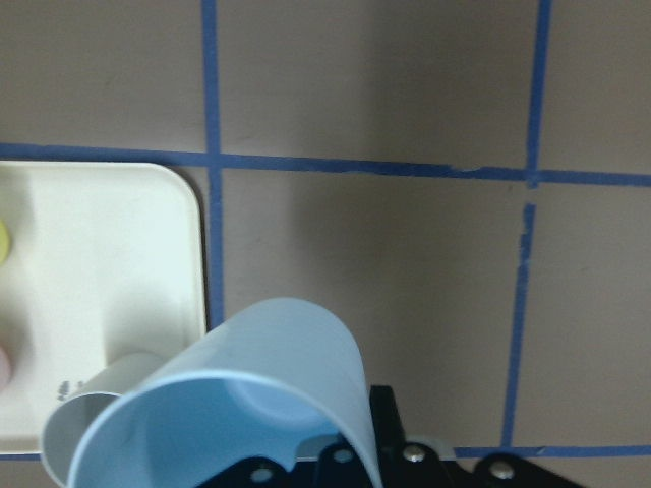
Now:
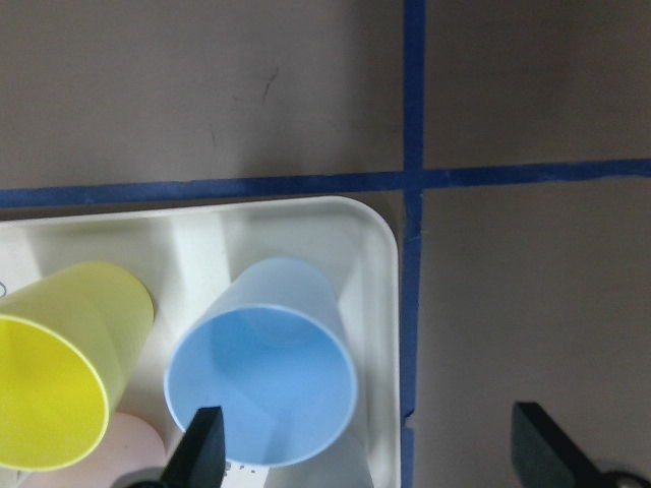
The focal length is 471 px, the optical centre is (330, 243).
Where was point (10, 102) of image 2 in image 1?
out of view
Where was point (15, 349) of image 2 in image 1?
out of view
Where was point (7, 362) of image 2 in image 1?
out of view
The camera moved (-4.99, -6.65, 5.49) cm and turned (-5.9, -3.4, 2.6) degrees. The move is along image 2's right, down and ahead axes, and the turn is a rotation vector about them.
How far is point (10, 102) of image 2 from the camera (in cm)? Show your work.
Match in image 1: out of view, so can't triangulate
Estimated depth ≈ 25.4 cm
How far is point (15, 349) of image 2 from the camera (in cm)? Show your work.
Match in image 1: out of view, so can't triangulate
Estimated depth ≈ 22.7 cm
